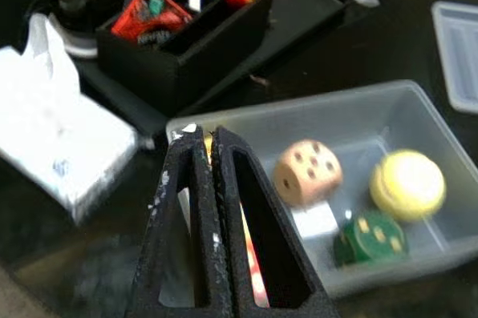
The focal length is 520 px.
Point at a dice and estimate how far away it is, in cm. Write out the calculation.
Location: (307, 173)
Endpoints: (286, 150), (325, 196)
Size in the image = sqrt((325 - 286)**2 + (196 - 150)**2) = 60 px
Physical size ~ 5.6 cm
Depth = focal length * physical size / size in the image = 520 * 5.6 / 60 = 48.5 cm
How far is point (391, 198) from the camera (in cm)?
47.9
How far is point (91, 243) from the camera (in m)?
0.490
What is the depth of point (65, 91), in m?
0.482
